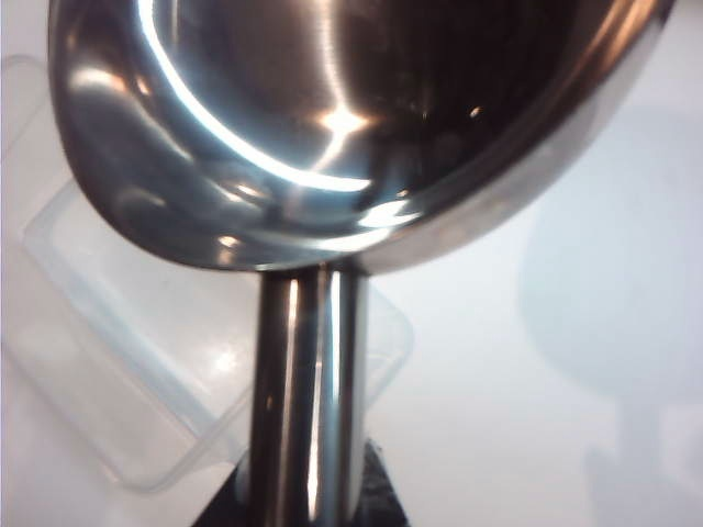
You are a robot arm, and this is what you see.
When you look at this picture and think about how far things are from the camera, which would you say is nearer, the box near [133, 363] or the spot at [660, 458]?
That's the spot at [660, 458].
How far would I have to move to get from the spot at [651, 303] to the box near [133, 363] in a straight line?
Around 0.361 meters, point to point.
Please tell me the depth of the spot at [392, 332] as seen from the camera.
0.345 meters from the camera.
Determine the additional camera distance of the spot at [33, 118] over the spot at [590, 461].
Roughly 0.137 meters farther from the camera.
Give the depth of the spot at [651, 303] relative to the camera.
Estimated at 0.321 meters.
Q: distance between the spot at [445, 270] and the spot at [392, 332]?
I get 0.057 meters.
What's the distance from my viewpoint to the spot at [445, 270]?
Around 0.349 meters.
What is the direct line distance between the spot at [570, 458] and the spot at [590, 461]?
Around 0.011 meters, point to point.
